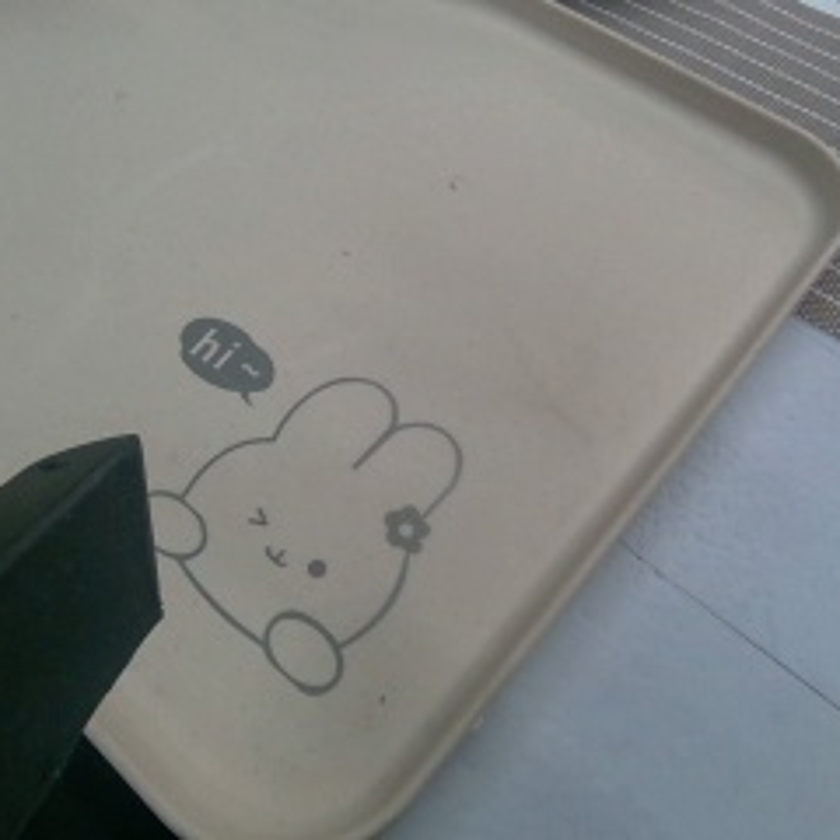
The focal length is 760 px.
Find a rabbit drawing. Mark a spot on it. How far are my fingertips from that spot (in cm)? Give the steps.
Where the fingertips would meet: pixel (503, 463), depth ≈ 11.2 cm
Rabbit drawing: pixel (306, 526), depth ≈ 18.9 cm
Forward = object depth - fingertip depth = 18.9 - 11.2 = 7.7 cm
Right of the fingertips ≈ -4.3 cm
Down from the fingertips ≈ 2.0 cm
Total distance = sqrt(forward^2 + right^2 + down^2) = sqrt(7.7^2 + (-4.3)^2 + 2.0^2) = 9.0 cm
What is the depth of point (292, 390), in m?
0.208
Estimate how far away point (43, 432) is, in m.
0.199
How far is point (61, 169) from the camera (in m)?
0.246
